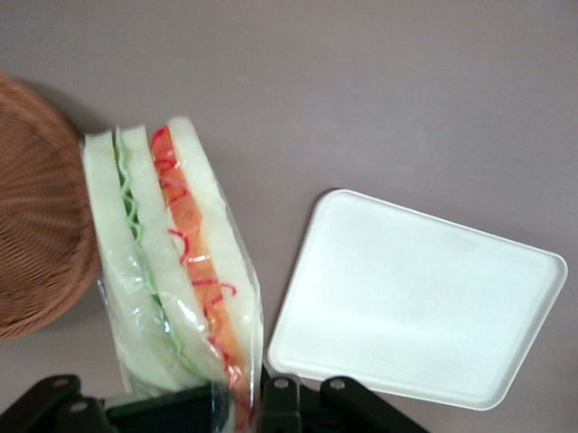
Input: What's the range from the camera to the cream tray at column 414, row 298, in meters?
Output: 0.483 meters
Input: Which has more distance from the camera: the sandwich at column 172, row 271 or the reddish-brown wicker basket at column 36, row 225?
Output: the reddish-brown wicker basket
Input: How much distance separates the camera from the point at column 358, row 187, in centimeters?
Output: 43.8 centimeters
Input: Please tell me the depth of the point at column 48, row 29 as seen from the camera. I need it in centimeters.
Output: 36.2 centimeters
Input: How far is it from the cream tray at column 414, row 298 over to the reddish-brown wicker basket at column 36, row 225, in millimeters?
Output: 477 millimeters
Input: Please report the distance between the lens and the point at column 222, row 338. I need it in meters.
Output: 0.118 meters
